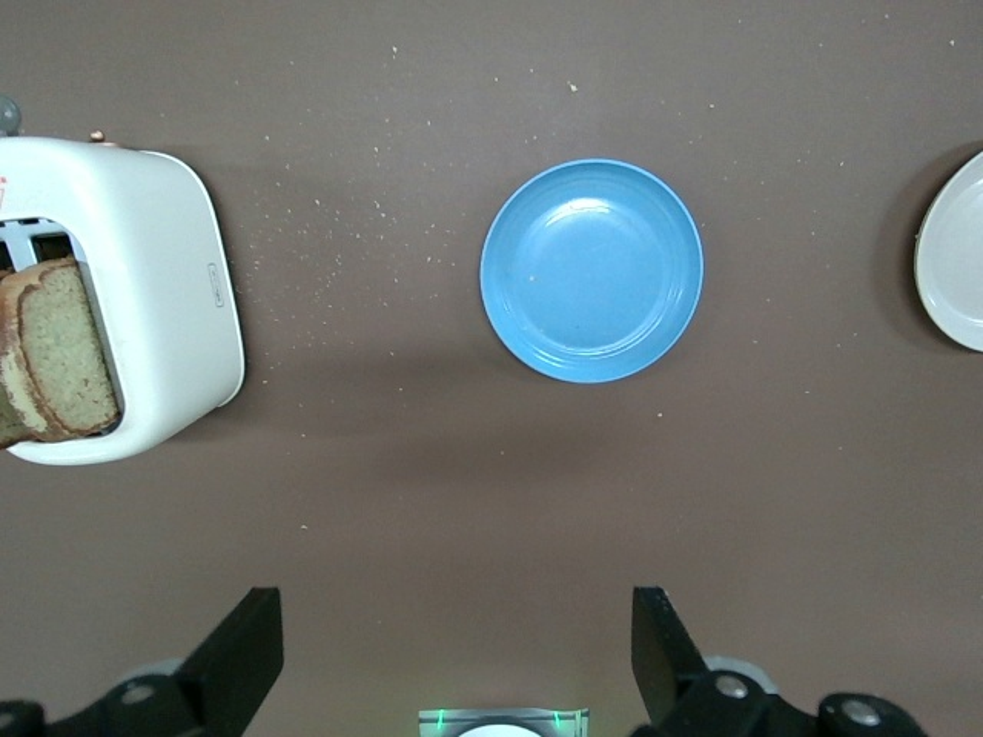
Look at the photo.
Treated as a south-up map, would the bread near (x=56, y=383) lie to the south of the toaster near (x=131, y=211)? no
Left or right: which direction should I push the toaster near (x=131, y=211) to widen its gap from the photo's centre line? left
